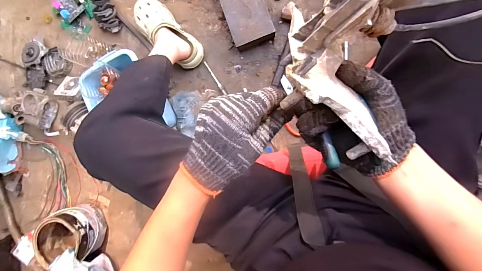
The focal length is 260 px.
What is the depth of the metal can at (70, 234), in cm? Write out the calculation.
Opposite edges: (32, 246), (107, 224)
True size ~ 25.5 cm
Size in the image = sqrt((107 - 32)**2 + (246 - 224)**2) = 78 px
Depth = focal length * true size / size in the image = 260 * 25.5 / 78 = 85.0 cm
